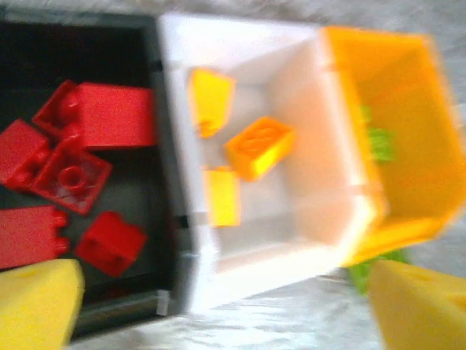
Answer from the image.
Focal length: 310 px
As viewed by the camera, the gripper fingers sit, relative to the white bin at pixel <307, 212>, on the left.
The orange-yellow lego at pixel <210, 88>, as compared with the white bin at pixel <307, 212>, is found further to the left in the image.
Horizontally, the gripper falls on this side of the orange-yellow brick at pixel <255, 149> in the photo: left
